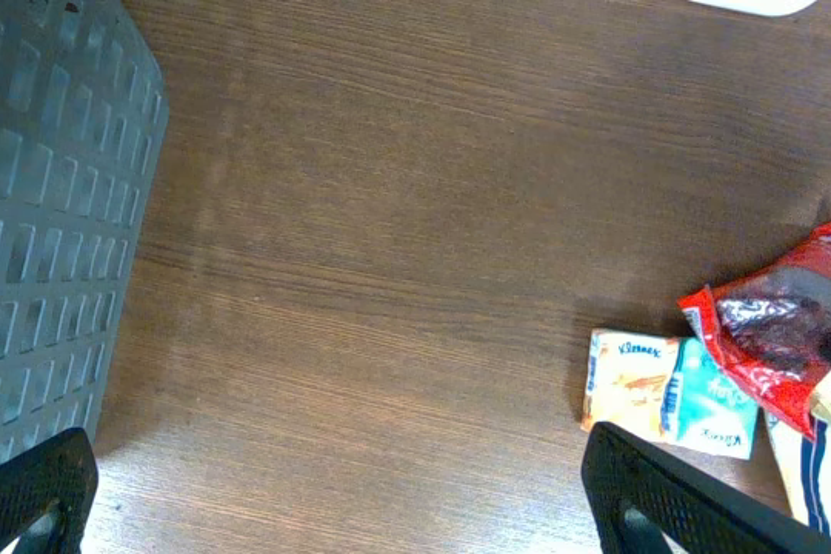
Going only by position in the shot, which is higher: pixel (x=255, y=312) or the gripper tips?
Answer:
pixel (x=255, y=312)
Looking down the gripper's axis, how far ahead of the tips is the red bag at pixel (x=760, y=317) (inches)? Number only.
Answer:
8.3
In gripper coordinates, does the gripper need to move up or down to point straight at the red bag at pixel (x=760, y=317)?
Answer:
down
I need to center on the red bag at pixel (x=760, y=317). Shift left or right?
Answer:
right
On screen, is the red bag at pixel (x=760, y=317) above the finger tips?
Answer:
yes
